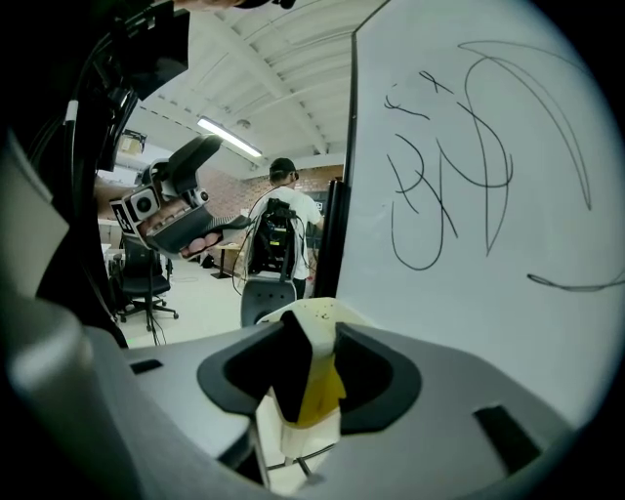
In this image, the depth of pixel (x=305, y=181) is roughly 264 centimetres.
The distance between the lens and pixel (x=209, y=276) is 279 centimetres.
The real-world distance between pixel (x=396, y=208) and pixel (x=260, y=161) is approximately 385 centimetres.
A string stretched from pixel (x=296, y=151) to pixel (x=385, y=207) would measure 330 centimetres.
Seen from the camera, pixel (x=235, y=250) lies at a depth of 315 centimetres.
By my estimate, pixel (x=260, y=161) is 311 centimetres from the camera.
Pixel (x=396, y=208) is at a depth of 12 centimetres.
